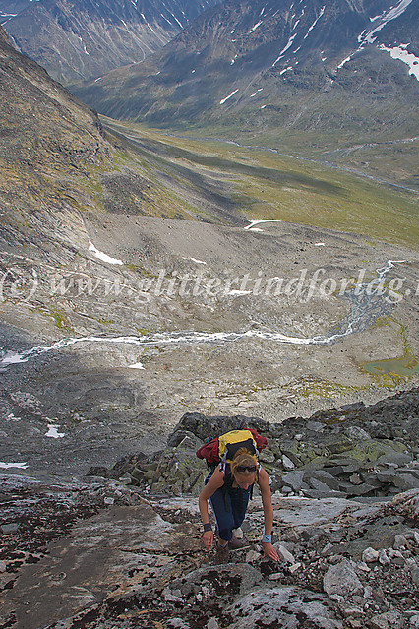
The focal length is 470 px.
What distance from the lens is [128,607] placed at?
20.9 ft

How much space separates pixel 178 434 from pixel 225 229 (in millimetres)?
55520

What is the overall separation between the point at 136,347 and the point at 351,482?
32.6 m

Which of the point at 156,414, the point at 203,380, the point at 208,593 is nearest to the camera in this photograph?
the point at 208,593

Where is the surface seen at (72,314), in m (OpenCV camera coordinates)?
(-13.65, 0.03, 46.69)

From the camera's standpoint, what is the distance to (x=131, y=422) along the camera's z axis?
30.5m

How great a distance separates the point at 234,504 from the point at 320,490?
6.01 m

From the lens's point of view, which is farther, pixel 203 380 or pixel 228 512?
pixel 203 380

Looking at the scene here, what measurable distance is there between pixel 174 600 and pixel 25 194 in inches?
2276

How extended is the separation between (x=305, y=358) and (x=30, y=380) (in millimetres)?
24566

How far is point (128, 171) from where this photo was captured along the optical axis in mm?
74449

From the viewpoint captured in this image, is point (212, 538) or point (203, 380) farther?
point (203, 380)

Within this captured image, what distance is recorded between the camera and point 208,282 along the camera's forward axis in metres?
57.7

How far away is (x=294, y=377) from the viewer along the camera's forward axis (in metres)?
41.1

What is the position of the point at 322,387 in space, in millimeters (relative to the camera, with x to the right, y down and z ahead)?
(9697, 6282, 39818)

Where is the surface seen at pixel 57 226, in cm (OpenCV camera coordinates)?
(-1797, -1031, 5590)

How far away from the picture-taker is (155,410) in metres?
33.1

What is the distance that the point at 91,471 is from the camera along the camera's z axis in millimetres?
17106

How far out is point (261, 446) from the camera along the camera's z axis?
22.3ft

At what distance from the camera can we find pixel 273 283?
60.2 meters

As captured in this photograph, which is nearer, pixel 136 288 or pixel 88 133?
pixel 136 288

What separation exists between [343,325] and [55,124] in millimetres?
50434

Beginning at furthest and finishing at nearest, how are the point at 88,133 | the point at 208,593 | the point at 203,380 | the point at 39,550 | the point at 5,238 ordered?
the point at 88,133
the point at 5,238
the point at 203,380
the point at 39,550
the point at 208,593
